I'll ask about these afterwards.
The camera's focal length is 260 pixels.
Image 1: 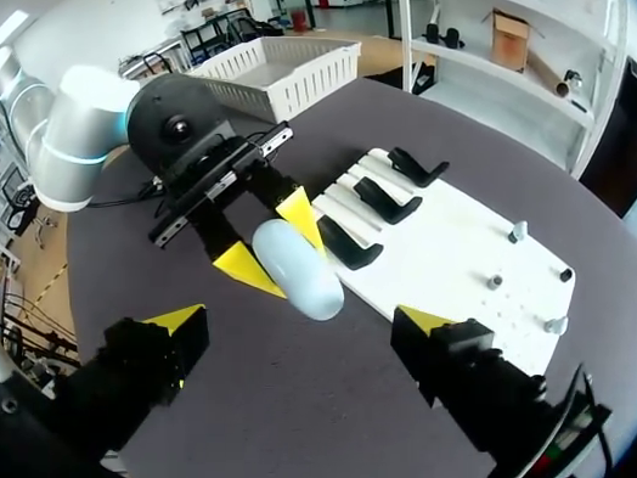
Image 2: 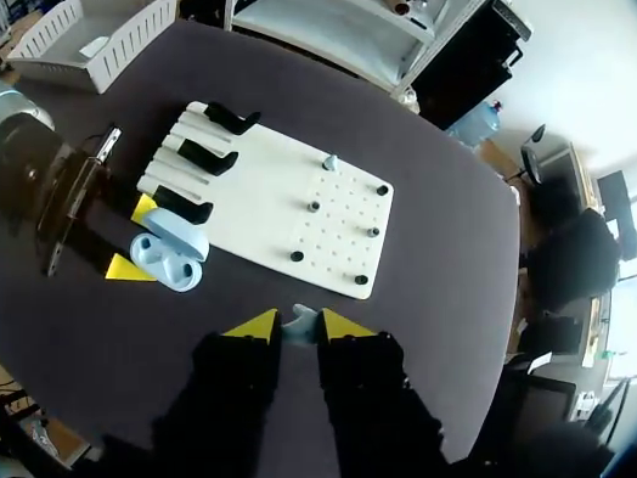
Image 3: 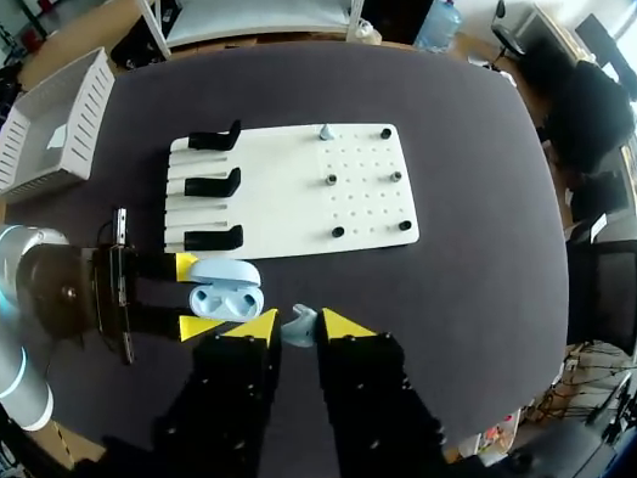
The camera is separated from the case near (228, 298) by 0.160 metres.
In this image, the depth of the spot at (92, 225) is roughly 0.258 metres.
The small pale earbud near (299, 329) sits 0.105 metres from the camera.
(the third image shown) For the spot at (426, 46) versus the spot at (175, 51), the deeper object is the spot at (426, 46).
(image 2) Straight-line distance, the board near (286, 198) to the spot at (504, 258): 0.440 metres.
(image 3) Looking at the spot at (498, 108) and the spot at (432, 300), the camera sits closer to the spot at (432, 300).
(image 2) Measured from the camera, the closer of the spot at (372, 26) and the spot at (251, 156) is the spot at (251, 156).
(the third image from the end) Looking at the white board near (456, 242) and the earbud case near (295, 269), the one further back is the white board.
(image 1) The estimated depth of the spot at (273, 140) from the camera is 0.181 metres.
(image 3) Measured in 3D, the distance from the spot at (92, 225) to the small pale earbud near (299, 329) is 0.348 metres.
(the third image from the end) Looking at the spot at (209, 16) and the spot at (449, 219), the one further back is the spot at (209, 16).
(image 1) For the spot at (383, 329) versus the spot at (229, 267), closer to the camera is the spot at (229, 267).
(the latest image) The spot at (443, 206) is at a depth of 0.309 metres.
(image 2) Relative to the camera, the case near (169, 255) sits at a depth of 0.141 metres.
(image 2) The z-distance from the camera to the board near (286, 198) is 0.287 metres.
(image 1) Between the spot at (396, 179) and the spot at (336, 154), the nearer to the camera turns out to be the spot at (396, 179).
